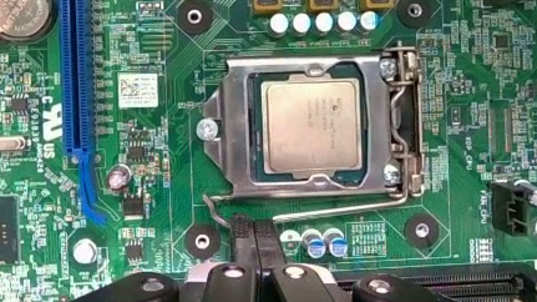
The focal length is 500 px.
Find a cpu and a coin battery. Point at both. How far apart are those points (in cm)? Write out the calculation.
Cpu: pixel (310, 127), depth ~ 16.2 cm
Coin battery: pixel (15, 4), depth ~ 15.8 cm
Gap in the image plane ~ 10.3 cm
Depth gap = 16.2 - 15.8 = 0.4 cm
Straight-line distance = sqrt(gap in the image plane**2 + depth gap**2) = sqrt(10.3**2 + 0.4**2) = 10.3 cm
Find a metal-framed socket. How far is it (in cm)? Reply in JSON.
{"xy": [233, 136], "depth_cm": 16.4}
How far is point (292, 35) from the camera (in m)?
0.17
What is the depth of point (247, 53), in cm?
16.7
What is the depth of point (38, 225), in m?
0.16
